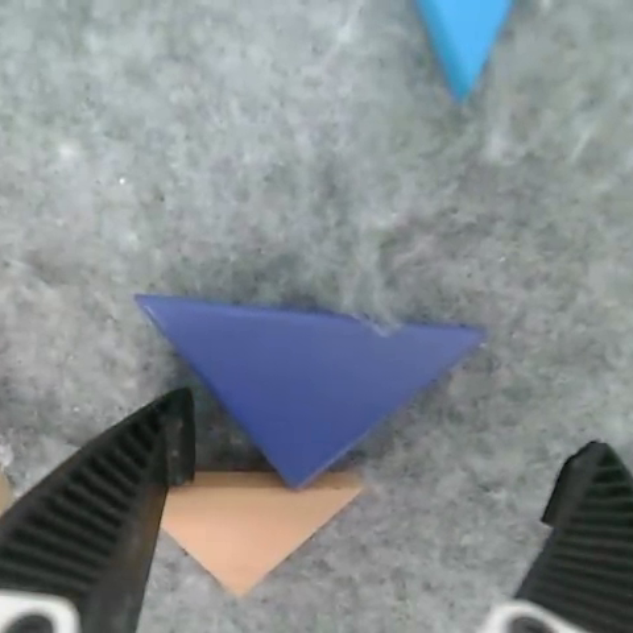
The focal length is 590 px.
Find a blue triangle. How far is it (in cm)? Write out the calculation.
Position in the image: (307, 381)
Opposite edges: (293, 486), (310, 312)
Size in pixels = √((310 − 293)² + (486 − 312)²) = 175 px
Real size ≈ 3.4 cm
Depth = focal length × real size / size in pixels = 590 × 3.4 / 175 = 11.5 cm
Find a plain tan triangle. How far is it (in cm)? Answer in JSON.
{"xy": [236, 521], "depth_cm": 11.8}
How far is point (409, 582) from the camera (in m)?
0.128
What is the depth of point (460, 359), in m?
0.120
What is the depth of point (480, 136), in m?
0.113
